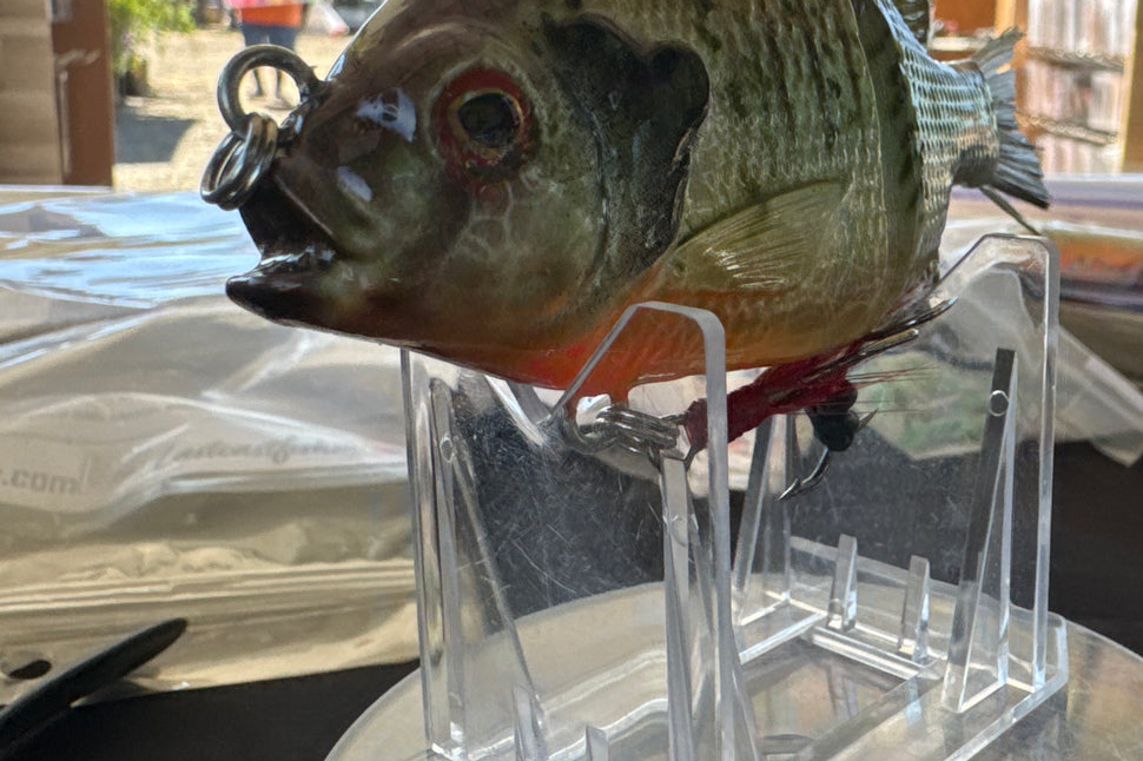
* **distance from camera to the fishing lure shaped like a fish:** 22.4 centimeters
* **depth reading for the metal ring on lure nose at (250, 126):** 21.9 centimeters
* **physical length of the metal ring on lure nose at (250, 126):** 2.3 centimeters
